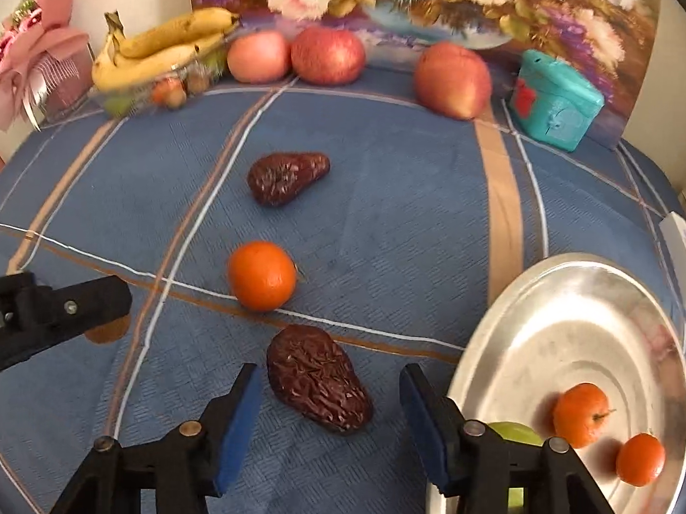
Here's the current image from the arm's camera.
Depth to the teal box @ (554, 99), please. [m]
0.181m
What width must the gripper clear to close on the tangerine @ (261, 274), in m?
0.034m
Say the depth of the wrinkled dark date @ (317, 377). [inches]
4.8in
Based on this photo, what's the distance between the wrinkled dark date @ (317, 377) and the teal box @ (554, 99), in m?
0.311m
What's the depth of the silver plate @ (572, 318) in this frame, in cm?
15.0cm
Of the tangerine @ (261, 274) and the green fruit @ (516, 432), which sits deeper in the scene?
the tangerine
